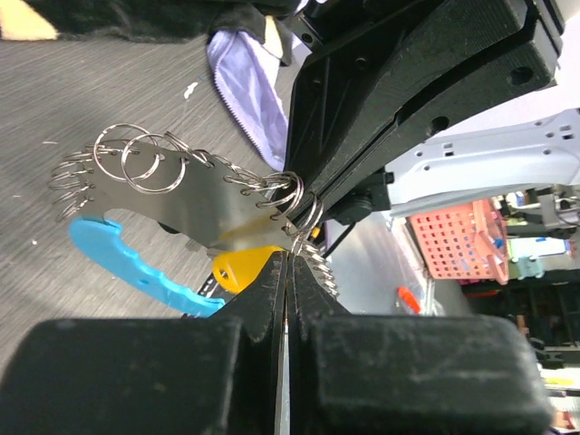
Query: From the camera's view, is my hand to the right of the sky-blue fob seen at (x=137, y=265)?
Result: Yes.
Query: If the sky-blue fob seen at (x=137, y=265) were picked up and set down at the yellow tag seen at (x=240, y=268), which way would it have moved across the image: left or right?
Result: Right.
